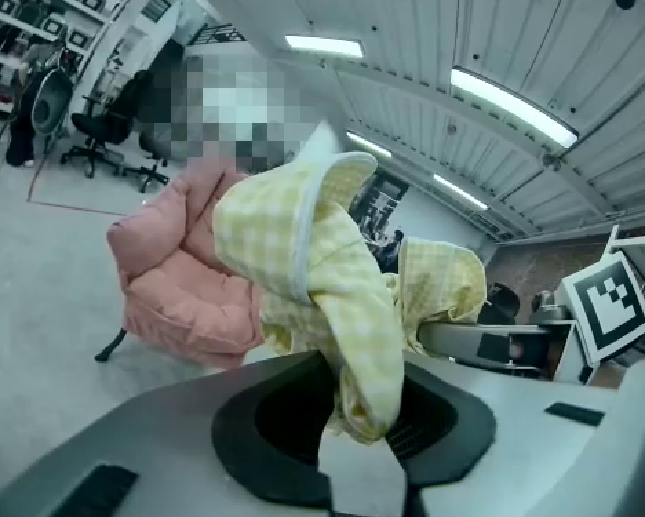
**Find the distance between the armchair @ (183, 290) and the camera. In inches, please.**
The depth is 26.7 inches.

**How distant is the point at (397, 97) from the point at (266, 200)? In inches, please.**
143.4 inches or so.

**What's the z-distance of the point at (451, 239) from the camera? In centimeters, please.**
That's 457.5 centimeters.

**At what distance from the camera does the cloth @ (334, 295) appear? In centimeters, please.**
8.2 centimeters from the camera.

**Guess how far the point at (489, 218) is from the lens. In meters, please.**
That's 3.844 meters.

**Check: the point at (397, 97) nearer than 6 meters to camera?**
Yes

